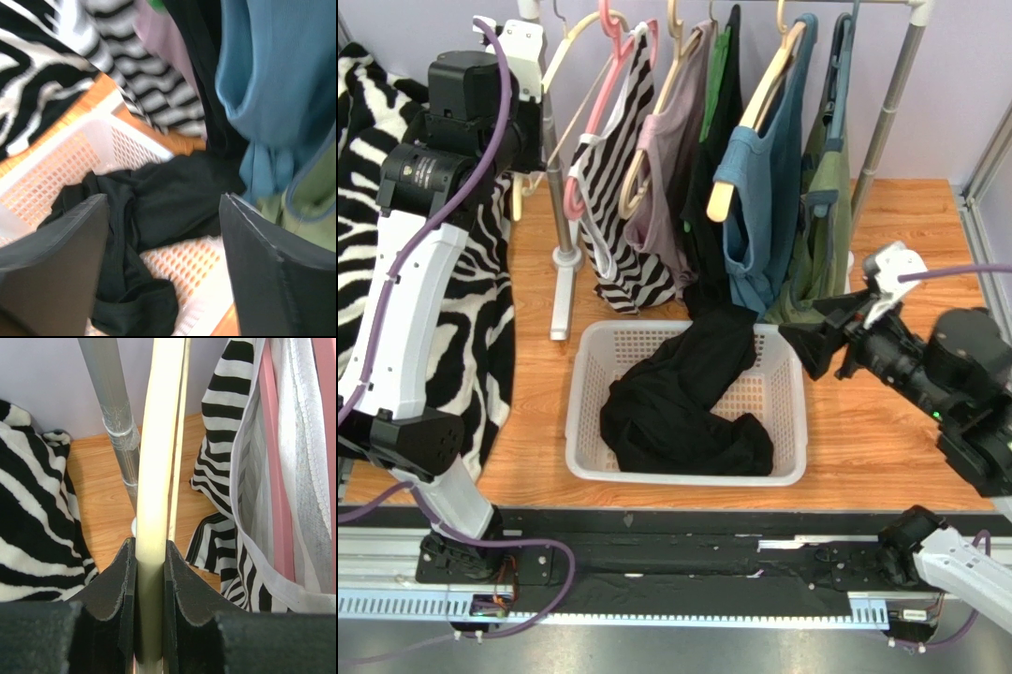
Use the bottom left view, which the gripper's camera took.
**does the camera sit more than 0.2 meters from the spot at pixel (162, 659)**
No.

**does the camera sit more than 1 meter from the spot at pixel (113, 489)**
No.

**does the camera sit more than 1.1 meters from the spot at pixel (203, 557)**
No.

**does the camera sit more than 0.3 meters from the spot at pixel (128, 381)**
Yes.

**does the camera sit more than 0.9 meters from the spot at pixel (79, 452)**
No.

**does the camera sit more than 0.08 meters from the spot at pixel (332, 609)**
Yes.

